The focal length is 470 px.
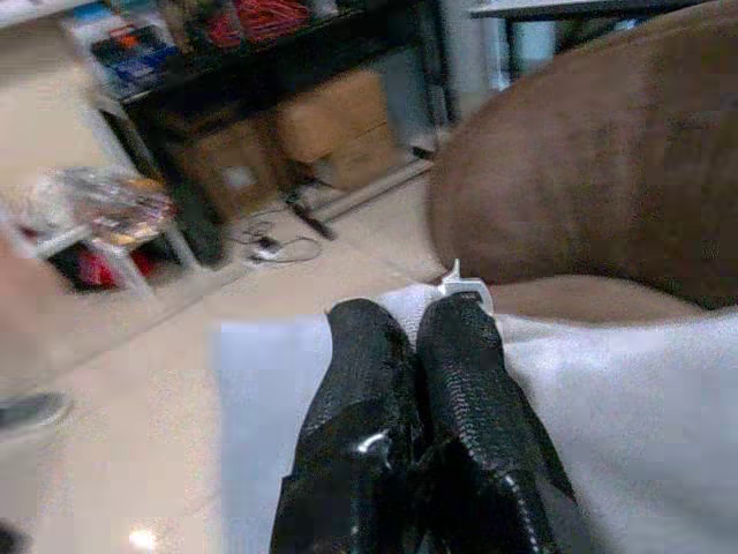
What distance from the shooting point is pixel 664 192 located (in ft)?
1.961

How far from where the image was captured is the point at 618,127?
2.019 feet

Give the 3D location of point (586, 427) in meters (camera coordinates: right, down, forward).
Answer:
(0.037, 0.026, 0.079)

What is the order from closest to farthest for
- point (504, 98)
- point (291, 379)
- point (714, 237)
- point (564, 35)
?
point (291, 379)
point (714, 237)
point (504, 98)
point (564, 35)

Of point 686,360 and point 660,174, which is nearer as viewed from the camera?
point 686,360

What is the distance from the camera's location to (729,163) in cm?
53.8

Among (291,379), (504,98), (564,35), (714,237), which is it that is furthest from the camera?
(564,35)

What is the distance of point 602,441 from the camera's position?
78mm

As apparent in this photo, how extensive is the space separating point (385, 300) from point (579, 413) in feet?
0.142

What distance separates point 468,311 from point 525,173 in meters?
0.643

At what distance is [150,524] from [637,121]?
113.5 centimetres

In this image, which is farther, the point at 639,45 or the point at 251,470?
the point at 639,45

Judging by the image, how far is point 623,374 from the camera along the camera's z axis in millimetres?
80

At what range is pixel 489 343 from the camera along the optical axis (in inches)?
2.90

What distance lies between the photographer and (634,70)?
0.603 metres

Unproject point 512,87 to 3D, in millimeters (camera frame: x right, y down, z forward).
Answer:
(214, -276, 688)

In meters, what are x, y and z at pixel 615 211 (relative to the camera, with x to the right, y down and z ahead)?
(0.346, -0.087, 0.650)

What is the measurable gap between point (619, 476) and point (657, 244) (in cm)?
66.0

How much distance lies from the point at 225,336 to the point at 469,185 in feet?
2.030

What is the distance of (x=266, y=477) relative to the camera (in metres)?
0.101

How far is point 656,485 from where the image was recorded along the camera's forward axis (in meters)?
0.073

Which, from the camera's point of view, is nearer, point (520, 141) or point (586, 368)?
point (586, 368)

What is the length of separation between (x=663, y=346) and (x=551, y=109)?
0.649 m
